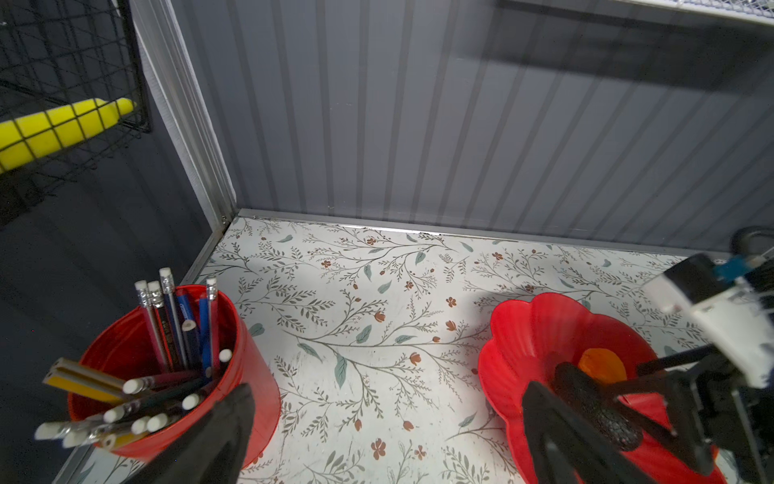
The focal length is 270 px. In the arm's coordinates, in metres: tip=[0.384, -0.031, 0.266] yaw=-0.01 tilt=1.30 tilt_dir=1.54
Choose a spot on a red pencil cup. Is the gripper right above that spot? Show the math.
Red pencil cup: at (119, 353)
Going straight down, the gripper lands: below the picture
Offset right in the picture ~ -0.197 m
Offset up in the picture ~ 0.066 m
Picture right, in the arm's axes = (cos(yaw), sin(yaw)) = (cos(-0.01), sin(-0.01)) = (1.000, -0.010)
Picture up, in the arm's axes = (-sin(yaw), cos(yaw)) = (0.010, 1.000)
Move = offset right * picture right + offset up * picture up = -0.197 * (1.000, -0.010) + 0.066 * (0.010, 1.000) = (-0.196, 0.068) m
New position = tip + move = (0.384, -0.031) + (-0.196, 0.068) = (0.188, 0.037) m
Distance to move = sqrt((-0.196)**2 + 0.068**2) = 0.207 m
Lined up (within 0.02 m)? 0.207 >= 0.02, so no
